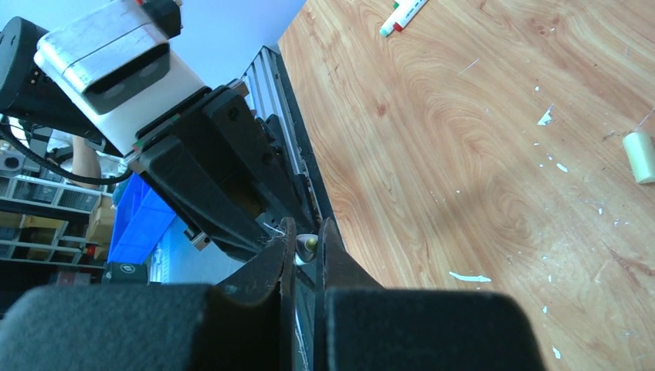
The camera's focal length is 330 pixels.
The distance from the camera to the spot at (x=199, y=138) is 18 centimetres.
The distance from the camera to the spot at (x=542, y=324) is 3 centimetres.
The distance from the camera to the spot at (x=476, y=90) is 30 centimetres.
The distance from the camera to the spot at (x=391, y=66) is 40 centimetres.
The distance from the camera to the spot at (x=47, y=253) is 370 centimetres.
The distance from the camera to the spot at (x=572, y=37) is 25 centimetres.
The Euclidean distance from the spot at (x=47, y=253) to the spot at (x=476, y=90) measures 478 centimetres.
